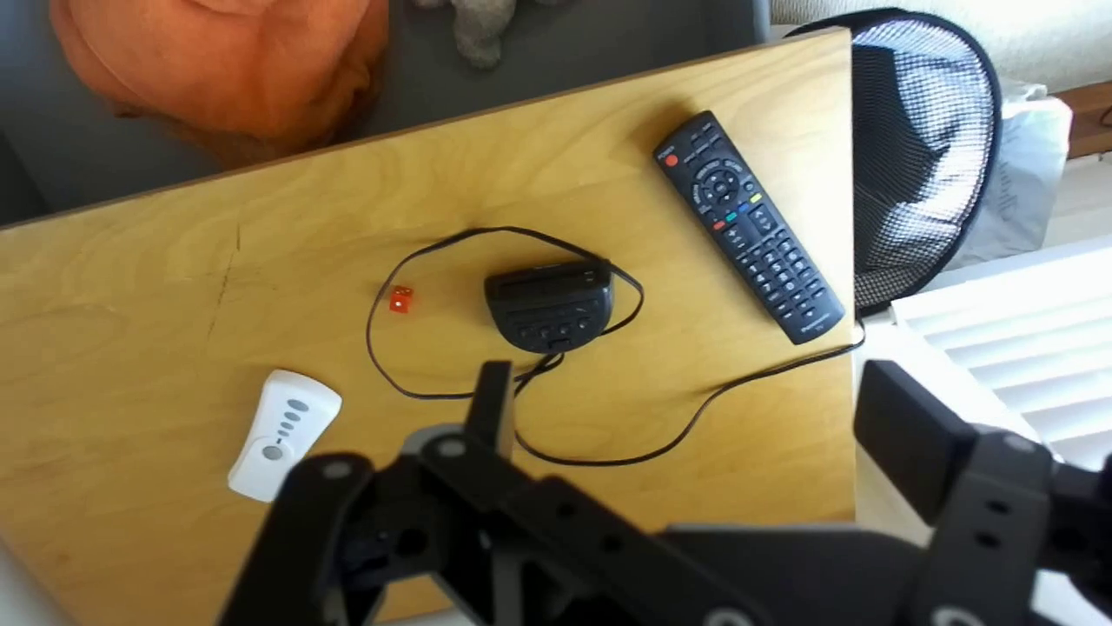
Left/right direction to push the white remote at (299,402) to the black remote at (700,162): right.
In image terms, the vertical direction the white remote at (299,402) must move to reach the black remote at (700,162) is up.
